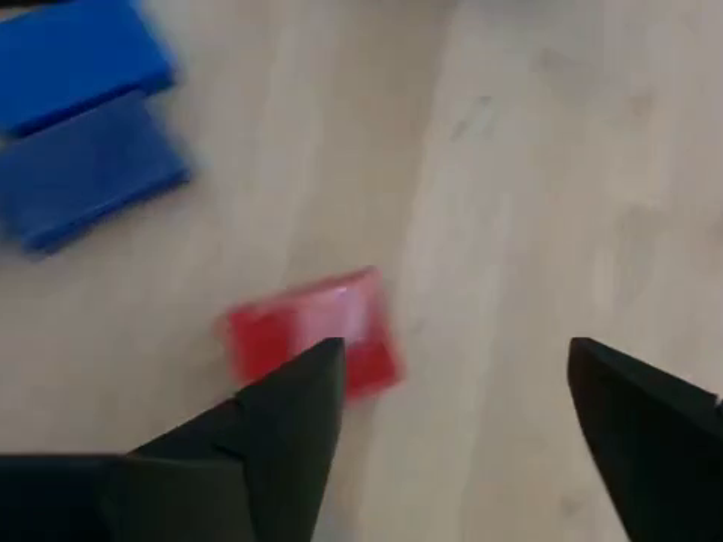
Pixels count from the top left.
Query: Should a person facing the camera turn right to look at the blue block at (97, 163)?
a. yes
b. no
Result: a
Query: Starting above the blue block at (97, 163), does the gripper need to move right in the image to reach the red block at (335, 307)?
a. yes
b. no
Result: a
